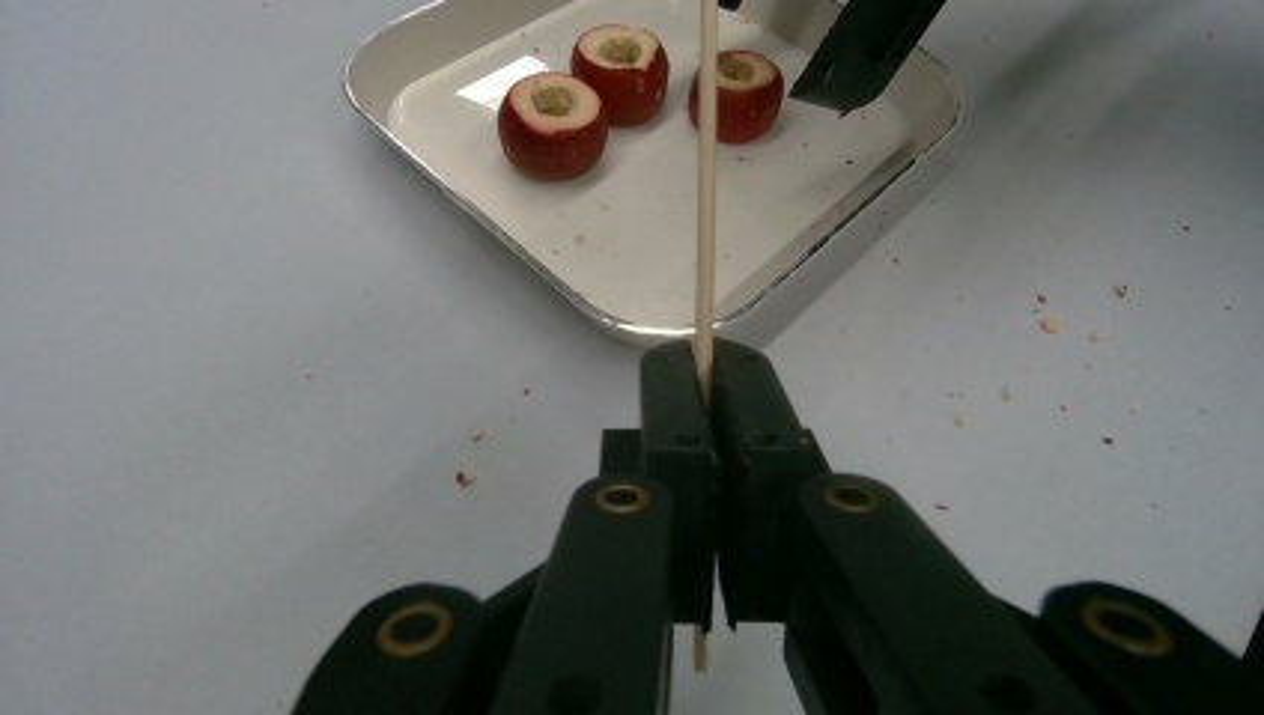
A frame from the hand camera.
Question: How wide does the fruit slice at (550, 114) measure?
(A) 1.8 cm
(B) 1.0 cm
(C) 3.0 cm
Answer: C

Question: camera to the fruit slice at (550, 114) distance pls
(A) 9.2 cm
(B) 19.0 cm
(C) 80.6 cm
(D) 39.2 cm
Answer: B

